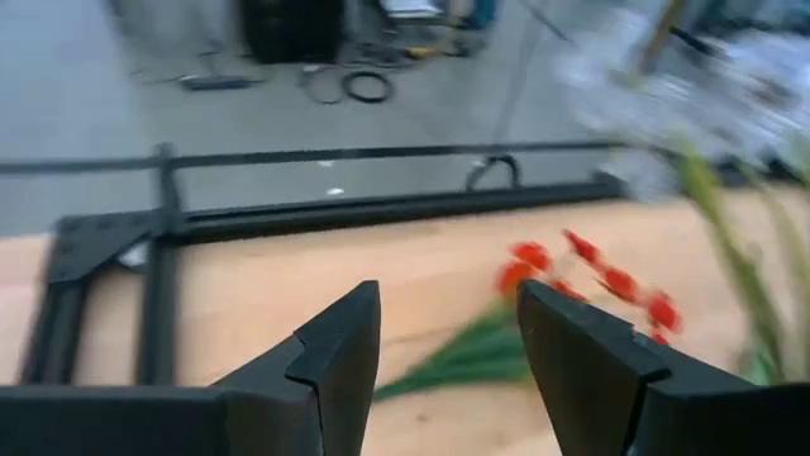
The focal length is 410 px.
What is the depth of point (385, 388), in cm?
27.8
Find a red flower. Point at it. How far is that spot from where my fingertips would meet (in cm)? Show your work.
Where the fingertips would meet: at (446, 303), depth ≈ 11.0 cm
Red flower: at (529, 252), depth ≈ 35.7 cm
Forward = object depth - fingertip depth = 35.7 - 11.0 = 24.7 cm
Right of the fingertips ≈ 9.6 cm
Down from the fingertips ≈ -0.1 cm
Total distance = √(forward² + right² + down²) = √(24.7² + 9.6² + (-0.1)²) = 26.5 cm
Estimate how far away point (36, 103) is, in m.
1.668
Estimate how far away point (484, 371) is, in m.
0.290
